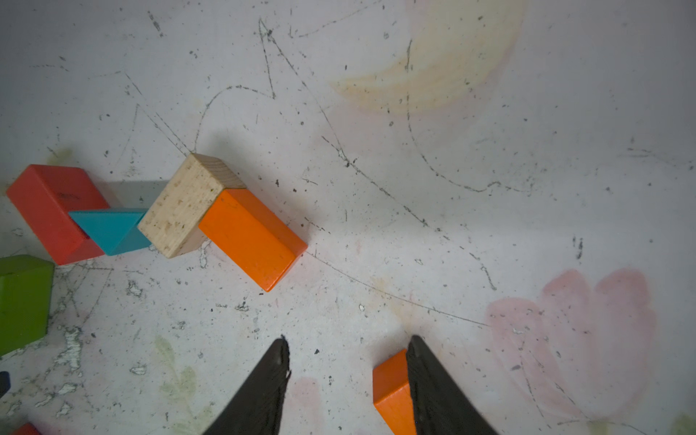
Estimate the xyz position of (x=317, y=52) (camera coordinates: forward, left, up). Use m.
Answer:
(0.166, 0.018, 0.102)

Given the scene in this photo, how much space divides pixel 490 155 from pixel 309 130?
0.122 meters

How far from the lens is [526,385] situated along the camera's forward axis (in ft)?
0.555

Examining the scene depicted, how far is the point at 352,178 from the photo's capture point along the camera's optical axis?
6.70 inches

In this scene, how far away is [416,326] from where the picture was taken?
0.174 m

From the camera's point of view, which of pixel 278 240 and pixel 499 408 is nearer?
pixel 278 240

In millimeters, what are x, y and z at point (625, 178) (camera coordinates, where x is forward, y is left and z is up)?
(153, -176, 21)

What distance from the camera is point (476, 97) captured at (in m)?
0.158

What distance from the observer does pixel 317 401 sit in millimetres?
186

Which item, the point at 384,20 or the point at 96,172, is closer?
the point at 384,20

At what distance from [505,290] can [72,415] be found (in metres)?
0.363

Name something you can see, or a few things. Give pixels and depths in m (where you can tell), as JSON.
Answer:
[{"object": "red brick", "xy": [52, 211]}, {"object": "teal triangle", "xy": [109, 230], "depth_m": 0.158}]

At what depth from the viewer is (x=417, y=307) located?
0.173 m

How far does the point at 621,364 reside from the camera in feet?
0.529

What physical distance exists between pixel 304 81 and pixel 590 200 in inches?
7.90

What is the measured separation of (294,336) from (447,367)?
11.2 centimetres

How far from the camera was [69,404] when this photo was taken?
0.686 ft
